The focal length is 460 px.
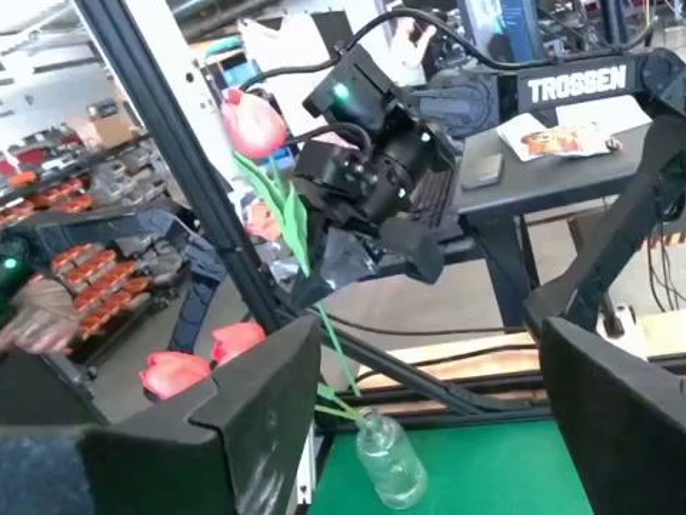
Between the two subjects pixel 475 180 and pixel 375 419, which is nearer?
pixel 375 419

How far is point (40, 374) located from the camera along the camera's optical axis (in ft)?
6.536

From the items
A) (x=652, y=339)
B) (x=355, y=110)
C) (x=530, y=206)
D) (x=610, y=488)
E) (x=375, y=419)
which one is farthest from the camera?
(x=530, y=206)

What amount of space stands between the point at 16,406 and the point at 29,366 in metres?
0.159

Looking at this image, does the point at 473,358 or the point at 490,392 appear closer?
the point at 490,392

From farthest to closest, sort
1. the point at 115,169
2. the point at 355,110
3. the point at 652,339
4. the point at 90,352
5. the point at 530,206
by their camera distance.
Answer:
the point at 115,169
the point at 90,352
the point at 530,206
the point at 652,339
the point at 355,110

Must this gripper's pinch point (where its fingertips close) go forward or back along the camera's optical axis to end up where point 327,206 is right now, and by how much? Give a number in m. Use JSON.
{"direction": "forward", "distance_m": 0.301}

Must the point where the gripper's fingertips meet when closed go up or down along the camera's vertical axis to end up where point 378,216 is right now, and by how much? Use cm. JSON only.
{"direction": "up", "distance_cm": 5.5}

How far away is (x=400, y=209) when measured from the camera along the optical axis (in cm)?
42.2

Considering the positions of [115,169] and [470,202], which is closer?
[470,202]

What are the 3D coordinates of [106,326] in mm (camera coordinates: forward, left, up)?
(3599, 1744, -516)

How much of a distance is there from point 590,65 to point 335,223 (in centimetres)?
27.2

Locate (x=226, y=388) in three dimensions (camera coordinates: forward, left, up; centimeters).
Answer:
(7.1, 1.7, -2.0)

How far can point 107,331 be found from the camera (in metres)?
3.554

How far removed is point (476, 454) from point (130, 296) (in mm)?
3644

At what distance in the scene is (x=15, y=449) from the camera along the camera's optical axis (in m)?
0.037

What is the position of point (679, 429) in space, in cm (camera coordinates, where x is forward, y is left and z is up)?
(5.7, -4.5, -2.3)

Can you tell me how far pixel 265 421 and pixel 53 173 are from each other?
12.887ft

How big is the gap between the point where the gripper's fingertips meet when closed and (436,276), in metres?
0.283

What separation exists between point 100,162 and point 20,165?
0.502 meters

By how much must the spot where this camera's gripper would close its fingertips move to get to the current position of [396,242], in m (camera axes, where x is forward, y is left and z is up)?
(0.263, -0.023, 0.031)

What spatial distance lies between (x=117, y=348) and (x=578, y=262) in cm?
363.4

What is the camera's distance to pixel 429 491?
549mm

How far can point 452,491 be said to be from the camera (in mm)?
536

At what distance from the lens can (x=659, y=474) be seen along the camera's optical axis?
0.061 metres

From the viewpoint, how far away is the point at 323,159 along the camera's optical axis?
37.1cm

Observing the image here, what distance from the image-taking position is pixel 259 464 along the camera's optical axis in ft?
0.234
